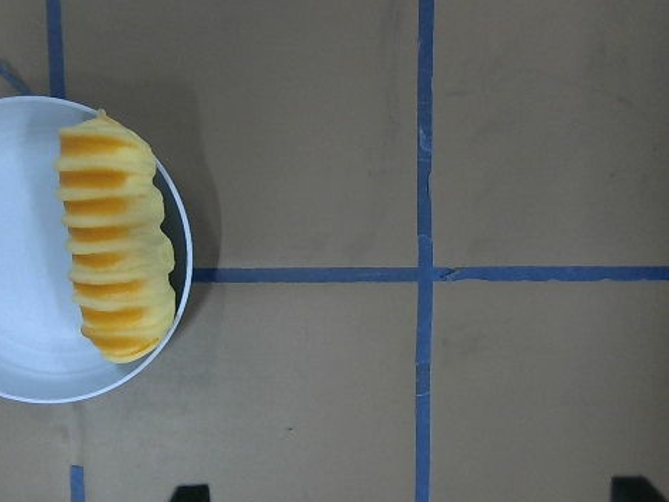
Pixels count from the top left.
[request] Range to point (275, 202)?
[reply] 44.7 cm.
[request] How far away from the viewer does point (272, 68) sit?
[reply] 43.7 cm.
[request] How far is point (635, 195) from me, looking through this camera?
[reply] 43.5 cm.
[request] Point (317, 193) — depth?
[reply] 44.5 cm.
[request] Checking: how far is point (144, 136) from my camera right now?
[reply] 44.7 cm.
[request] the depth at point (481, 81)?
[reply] 43.1 cm.
